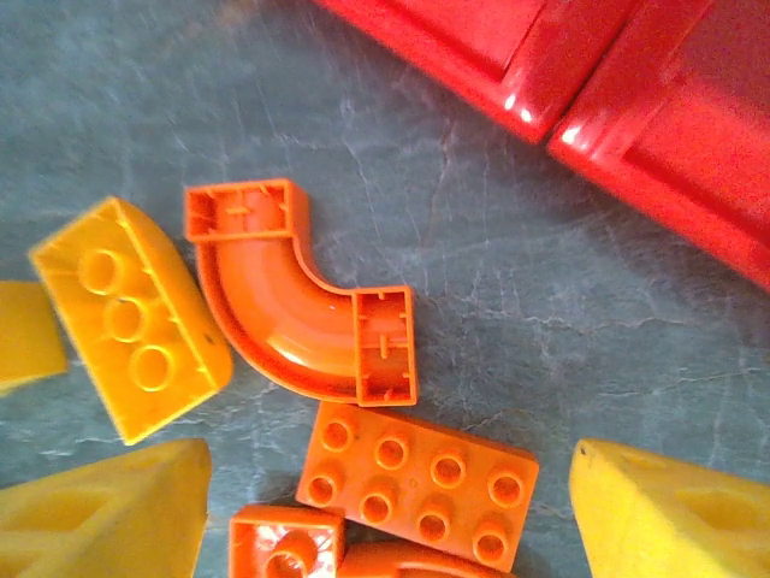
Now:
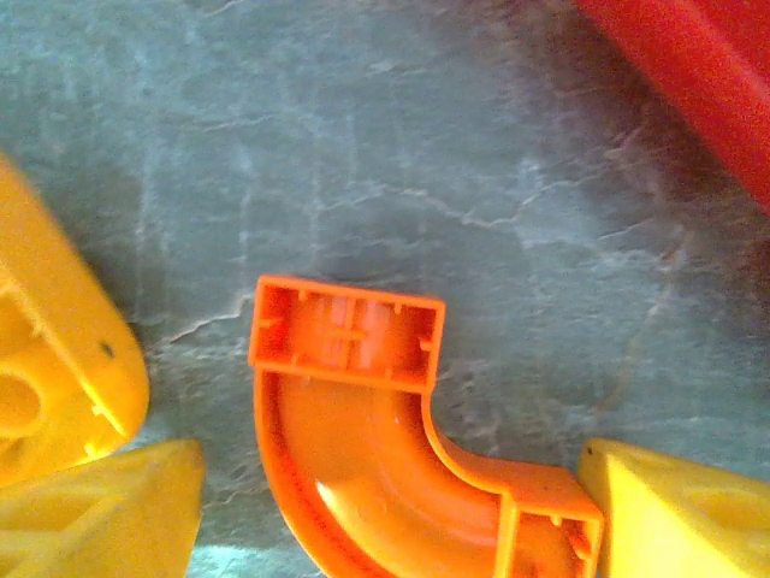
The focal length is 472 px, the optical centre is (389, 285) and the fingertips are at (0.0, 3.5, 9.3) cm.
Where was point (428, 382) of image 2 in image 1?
[286, 232]
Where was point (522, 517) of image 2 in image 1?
[362, 299]
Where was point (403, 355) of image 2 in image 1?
[274, 218]
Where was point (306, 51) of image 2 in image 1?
[204, 70]
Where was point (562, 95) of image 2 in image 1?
[358, 59]
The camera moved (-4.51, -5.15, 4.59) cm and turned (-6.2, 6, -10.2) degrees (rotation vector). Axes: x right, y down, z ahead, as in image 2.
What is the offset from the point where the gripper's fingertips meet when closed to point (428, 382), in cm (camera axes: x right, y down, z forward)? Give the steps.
In image 1: (286, 232)
Lens distortion: small
Without the rotation = (286, 232) rotated by (6.2, -6, 10.2) degrees = (247, 154)
Disparity in y = 154 − 382 = -228 px
Pixels from centre = 154 − 285 = -131 px
Depth = (focal length × move down − pixels from centre × move ahead) ÷ disparity = (472 × (-5.15) − (-131) × 4.59) ÷ (-228) = (-2430.8 − (-601.29)) ÷ (-228) = -1829.51 ÷ (-228) = 8.0 cm
Right of the camera = (x − centre x) × depth ÷ focal length = (428 − 389) × 8.0 ÷ 472 = 0.7 cm
Down from the camera = (y − centre y) × depth ÷ focal length = (382 − 285) × 8.0 ÷ 472 = 1.6 cm
From the fingertips = (right, down, depth) − fingertips = (0.7, 1.6, 8.0) − (0.0, 3.5, 9.3) = (0.7, -1.9, -1.3) cm
Between the fingers? no
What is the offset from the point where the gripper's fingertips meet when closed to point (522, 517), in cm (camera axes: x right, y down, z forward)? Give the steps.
In image 1: (362, 299)
Lens distortion: small
Without the rotation = (362, 299) rotated by (6.2, -6, 10.2) degrees = (314, 238)
Disparity in y = 238 − 517 = -279 px
Pixels from centre = 238 − 285 = -47 px
Depth = (focal length × move down − pixels from centre × move ahead) ÷ disparity = (472 × (-5.15) − (-47) × 4.59) ÷ (-279) = (-2430.8 − (-215.73)) ÷ (-279) = -2215.07 ÷ (-279) = 7.9 cm
Right of the camera = (x − centre x) × depth ÷ focal length = (522 − 389) × 7.9 ÷ 472 = 2.2 cm
Down from the camera = (y − centre y) × depth ÷ focal length = (517 − 285) × 7.9 ÷ 472 = 3.9 cm
From the fingertips = (right, down, depth) − fingertips = (2.2, 3.9, 7.9) − (0.0, 3.5, 9.3) = (2.2, 0.4, -1.4) cm
Between the fingers? maybe
